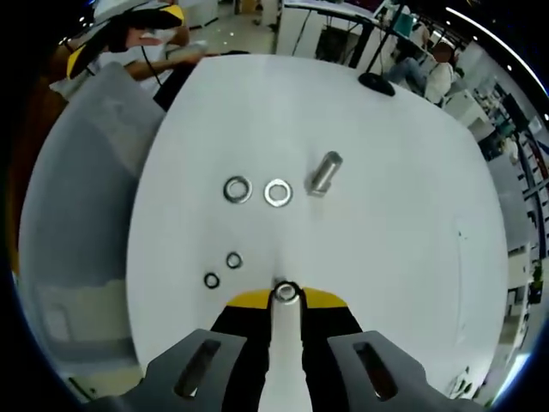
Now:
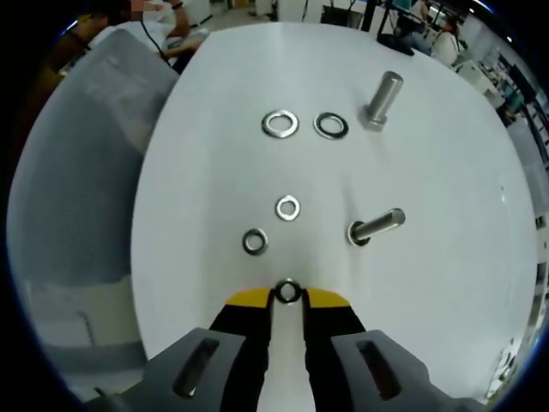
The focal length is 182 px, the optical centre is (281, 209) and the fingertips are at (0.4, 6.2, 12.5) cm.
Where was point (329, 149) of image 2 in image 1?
[273, 216]
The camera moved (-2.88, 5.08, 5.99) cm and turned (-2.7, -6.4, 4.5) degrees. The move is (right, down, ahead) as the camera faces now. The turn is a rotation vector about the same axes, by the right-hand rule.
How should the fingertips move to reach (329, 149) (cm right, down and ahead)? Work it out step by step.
Same point in image 1: (273, 216)
Lens distortion: small
With the camera's turn undone = (273, 216) rotated by (2.7, 6.4, -4.5) degrees = (294, 207)
Shift in y = 207 - 149 = 58 px
Pixels from centre = 207 - 209 = -2 px
Depth = (focal length * move down - pixels from centre * move ahead) / shift = (182 * 5.08 - (-2) * 5.99) / 58 = (924.56 - (-11.98)) / 58 = 936.54 / 58 = 16.1 cm
Right of the camera: about 4.6 cm
Down from the camera: about -5.7 cm
Offset = (right, down, depth) - fingertips = (4.6, -5.7, 16.1) - (0.4, 6.2, 12.5) = (4.2, -11.9, 3.6) cm
If I closed now, would that point be between the fingertips? no
